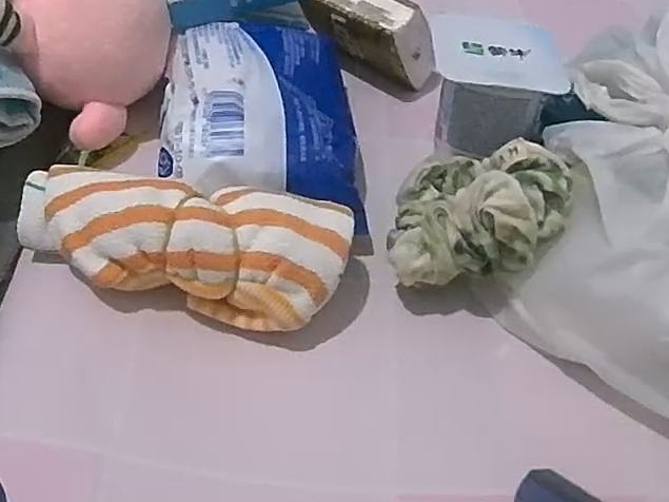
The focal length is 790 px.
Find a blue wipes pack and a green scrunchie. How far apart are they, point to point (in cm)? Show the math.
Blue wipes pack: at (262, 112), depth ~ 33.0 cm
Green scrunchie: at (478, 220), depth ~ 28.5 cm
Offset across the image ~ 9.5 cm
Depth offset = 33.0 - 28.5 = 4.5 cm
Straight-line distance = sqrt(offset across the image**2 + depth offset**2) = sqrt(9.5**2 + 4.5**2) = 10.5 cm
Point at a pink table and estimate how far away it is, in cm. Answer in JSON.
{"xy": [254, 471], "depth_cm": 27.2}
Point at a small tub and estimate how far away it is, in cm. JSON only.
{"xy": [496, 81], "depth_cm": 33.0}
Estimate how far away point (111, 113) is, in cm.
34.9
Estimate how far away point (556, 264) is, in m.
0.283
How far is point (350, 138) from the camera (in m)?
0.349
